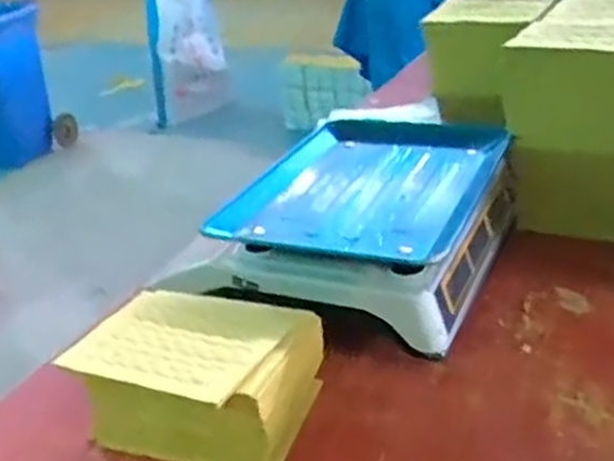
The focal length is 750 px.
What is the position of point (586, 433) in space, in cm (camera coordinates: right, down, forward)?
(21.5, 15.6, 58.3)

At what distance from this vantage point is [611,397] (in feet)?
2.017

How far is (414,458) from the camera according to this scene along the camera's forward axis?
57.8cm

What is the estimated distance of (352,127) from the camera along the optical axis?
89.9 cm

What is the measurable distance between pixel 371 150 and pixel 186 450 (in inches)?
16.65

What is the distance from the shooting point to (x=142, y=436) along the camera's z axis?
603 mm

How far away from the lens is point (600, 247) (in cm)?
81.3

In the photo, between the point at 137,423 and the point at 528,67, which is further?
the point at 528,67

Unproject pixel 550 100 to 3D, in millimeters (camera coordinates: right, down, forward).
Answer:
(292, -155, 889)

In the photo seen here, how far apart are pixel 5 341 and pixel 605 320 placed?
6.542 ft

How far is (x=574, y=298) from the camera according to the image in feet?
2.431

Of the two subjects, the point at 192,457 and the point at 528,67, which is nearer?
the point at 192,457

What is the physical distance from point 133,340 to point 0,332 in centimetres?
184.4

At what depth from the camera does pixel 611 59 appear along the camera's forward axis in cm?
76.2

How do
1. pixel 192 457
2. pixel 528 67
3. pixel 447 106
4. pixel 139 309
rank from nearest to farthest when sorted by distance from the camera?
pixel 192 457, pixel 139 309, pixel 528 67, pixel 447 106

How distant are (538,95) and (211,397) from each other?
1.846 ft

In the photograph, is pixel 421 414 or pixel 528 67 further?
pixel 528 67

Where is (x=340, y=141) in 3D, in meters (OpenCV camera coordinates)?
(0.040, -0.105, 0.890)

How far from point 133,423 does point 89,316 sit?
1.910m

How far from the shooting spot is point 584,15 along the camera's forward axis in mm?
873

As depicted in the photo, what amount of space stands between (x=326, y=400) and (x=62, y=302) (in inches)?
75.22

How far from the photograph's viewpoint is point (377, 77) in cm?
285.1

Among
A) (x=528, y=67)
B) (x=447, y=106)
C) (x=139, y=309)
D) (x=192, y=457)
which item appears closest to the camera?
(x=192, y=457)
